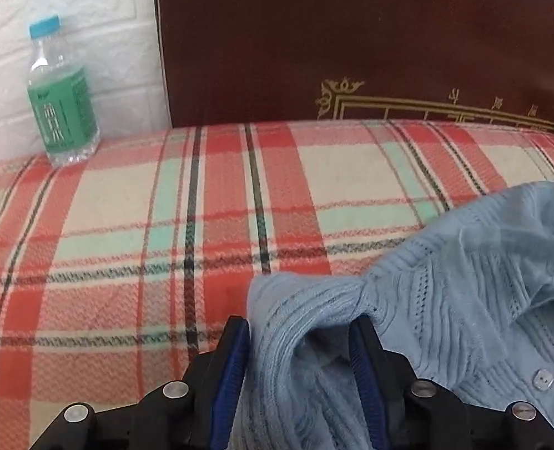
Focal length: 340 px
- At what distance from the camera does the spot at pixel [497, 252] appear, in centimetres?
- about 18.4 centimetres
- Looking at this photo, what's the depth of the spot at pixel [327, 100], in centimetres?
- about 34.6 centimetres
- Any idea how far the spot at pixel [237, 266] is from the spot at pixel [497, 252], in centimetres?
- about 16.9 centimetres
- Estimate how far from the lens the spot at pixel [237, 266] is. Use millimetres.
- about 218 millimetres
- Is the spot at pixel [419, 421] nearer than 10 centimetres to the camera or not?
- yep
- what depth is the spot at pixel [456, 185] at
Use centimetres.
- about 27.8 centimetres
